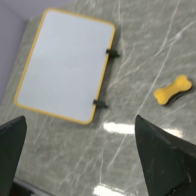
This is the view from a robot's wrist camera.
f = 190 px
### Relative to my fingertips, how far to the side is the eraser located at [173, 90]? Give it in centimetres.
18.4 cm right.

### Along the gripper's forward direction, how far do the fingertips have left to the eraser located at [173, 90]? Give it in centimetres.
About 18.3 cm.

